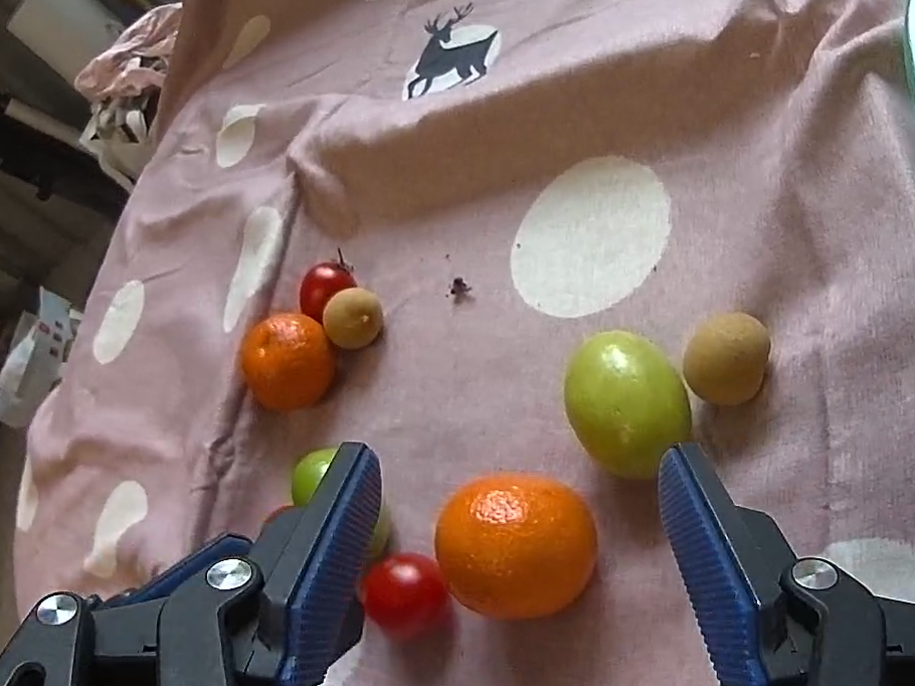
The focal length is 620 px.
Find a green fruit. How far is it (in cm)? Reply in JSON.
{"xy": [626, 405], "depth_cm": 16.4}
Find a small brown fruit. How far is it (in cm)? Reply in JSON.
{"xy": [353, 319], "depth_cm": 25.6}
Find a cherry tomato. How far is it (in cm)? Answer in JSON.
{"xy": [403, 587], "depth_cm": 17.6}
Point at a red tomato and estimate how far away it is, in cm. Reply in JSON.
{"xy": [325, 279], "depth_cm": 27.4}
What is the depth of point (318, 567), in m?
0.08
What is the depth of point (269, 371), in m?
0.25
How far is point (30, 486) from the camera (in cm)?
37.5
